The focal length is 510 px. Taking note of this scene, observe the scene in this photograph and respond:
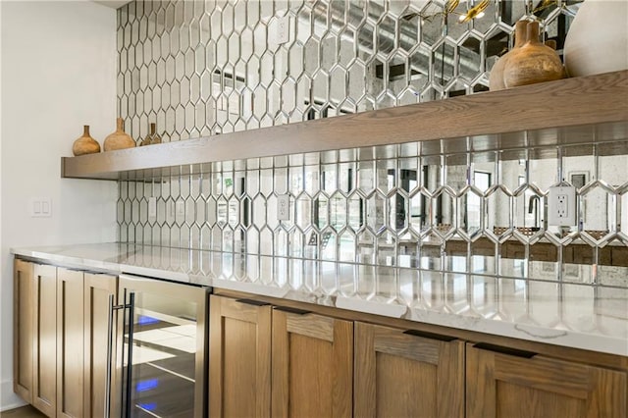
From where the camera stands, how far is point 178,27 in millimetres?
2854

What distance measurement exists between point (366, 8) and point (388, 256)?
100 cm

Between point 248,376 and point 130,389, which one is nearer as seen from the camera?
point 248,376

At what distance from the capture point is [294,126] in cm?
180

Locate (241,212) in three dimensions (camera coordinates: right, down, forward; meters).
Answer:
(-0.36, 0.02, 2.50)

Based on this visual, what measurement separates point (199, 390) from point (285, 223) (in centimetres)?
87

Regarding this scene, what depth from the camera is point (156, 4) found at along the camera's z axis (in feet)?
9.85

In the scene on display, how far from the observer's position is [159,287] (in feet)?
5.99

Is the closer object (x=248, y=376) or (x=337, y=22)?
(x=248, y=376)

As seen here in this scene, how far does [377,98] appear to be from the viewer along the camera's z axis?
1.99 m

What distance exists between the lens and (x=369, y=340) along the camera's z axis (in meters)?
1.25

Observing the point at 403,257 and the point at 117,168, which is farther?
the point at 117,168

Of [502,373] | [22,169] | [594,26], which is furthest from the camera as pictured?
[22,169]

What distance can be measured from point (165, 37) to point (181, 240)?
1.18 metres

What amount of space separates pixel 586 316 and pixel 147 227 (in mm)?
2507

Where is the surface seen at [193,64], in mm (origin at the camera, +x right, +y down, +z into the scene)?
(-650, -783, 2752)

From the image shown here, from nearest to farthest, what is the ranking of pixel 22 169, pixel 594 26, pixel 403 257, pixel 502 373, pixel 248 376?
pixel 502 373 < pixel 594 26 < pixel 248 376 < pixel 403 257 < pixel 22 169

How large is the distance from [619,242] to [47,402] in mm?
2527

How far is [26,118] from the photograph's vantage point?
9.34 ft

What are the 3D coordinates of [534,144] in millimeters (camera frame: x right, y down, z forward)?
(661, -193, 1526)

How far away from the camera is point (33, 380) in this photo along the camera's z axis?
2.57 m

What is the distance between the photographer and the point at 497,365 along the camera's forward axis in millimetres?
1040

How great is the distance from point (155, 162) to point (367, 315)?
4.84 feet
